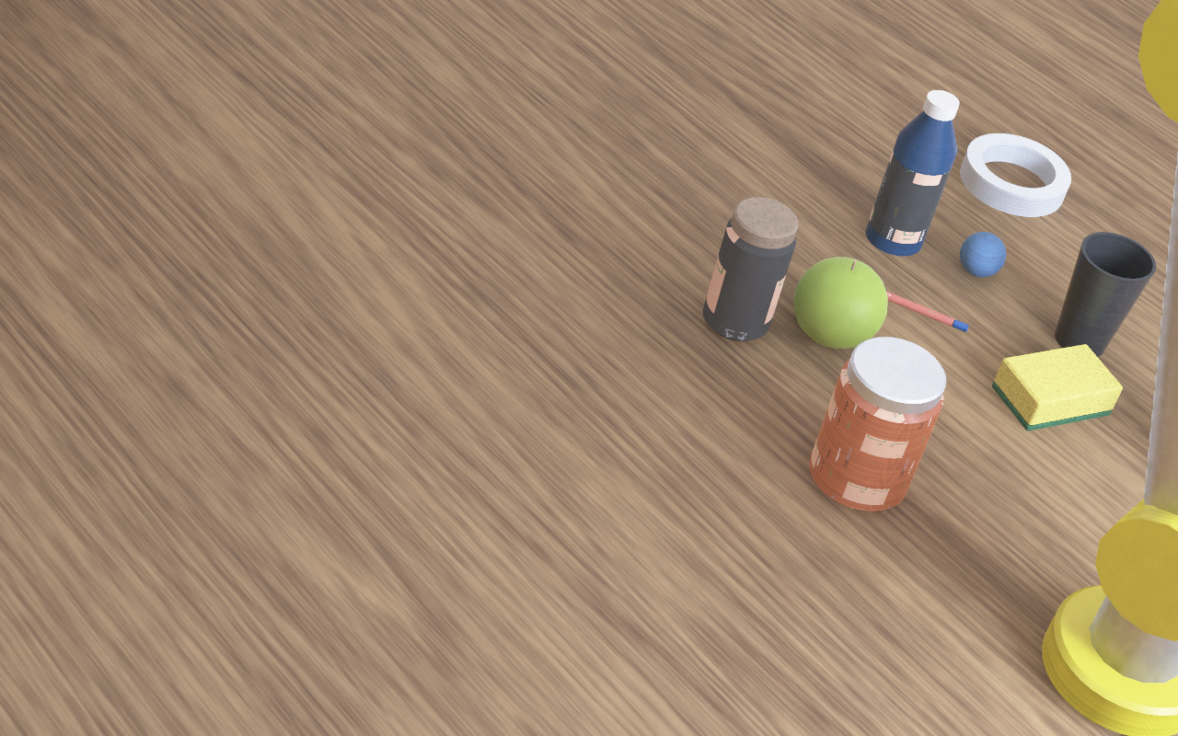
Would you mind estimating how wide the jar at (x=751, y=269) is (meters)?
0.06
What's the real length of the jar at (x=751, y=269), longest dimension (meters)?
0.13
Is the breadth of the ball smaller than 0.09 m? Reply YES or NO.
YES
Would the bottle at (x=915, y=178) go between two walls 0.041 m apart? Reply YES or NO.
NO
Of the roll of tape and the jar at (x=751, y=269), which sits deeper in the scene?
roll of tape
What would a ruler say the bottle at (x=915, y=178) is, lengthwise (meters)?
0.17
Depth to the ball, please. [meters]
1.78
